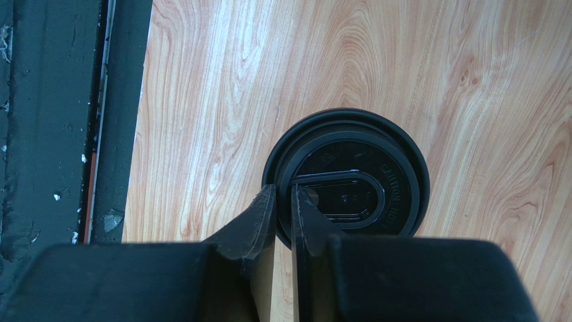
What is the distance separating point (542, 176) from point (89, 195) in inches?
16.50

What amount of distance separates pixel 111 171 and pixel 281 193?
7.63 inches

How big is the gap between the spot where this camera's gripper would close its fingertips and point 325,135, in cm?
3.7

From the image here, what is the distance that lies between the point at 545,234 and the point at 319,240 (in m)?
0.32

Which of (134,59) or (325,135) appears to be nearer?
(325,135)

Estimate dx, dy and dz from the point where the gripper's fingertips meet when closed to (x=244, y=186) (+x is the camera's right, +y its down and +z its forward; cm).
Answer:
(-3.3, 0.7, 11.0)

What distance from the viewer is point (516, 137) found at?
0.26 meters

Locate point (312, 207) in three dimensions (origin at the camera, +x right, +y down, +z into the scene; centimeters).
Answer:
(1.1, 1.8, 11.0)

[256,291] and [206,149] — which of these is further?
[206,149]

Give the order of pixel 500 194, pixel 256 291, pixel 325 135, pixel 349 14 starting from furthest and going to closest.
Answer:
1. pixel 500 194
2. pixel 349 14
3. pixel 325 135
4. pixel 256 291

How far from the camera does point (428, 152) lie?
0.26m

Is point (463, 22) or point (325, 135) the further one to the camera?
point (463, 22)

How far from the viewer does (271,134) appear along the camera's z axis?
0.25 meters

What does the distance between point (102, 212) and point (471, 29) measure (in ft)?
1.21

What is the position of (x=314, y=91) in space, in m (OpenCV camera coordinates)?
(0.028, -0.059, 0.247)

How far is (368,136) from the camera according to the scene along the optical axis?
140mm

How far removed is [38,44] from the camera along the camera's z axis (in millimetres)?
231

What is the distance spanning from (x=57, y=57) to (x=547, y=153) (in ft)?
1.43

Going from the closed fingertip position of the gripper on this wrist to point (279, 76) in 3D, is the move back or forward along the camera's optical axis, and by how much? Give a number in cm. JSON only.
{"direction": "forward", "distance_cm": 9.4}

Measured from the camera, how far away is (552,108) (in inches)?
10.05

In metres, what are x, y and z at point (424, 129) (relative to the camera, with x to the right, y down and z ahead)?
(0.126, -0.027, 0.255)

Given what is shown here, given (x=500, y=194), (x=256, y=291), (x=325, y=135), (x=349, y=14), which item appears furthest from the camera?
(x=500, y=194)

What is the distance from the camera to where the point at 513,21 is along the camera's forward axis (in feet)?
0.79

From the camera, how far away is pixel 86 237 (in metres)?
0.27

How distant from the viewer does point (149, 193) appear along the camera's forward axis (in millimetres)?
258

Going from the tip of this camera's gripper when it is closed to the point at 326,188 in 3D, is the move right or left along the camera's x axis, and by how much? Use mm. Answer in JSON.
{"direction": "right", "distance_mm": 23}

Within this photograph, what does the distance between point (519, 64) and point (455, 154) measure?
9.3 centimetres
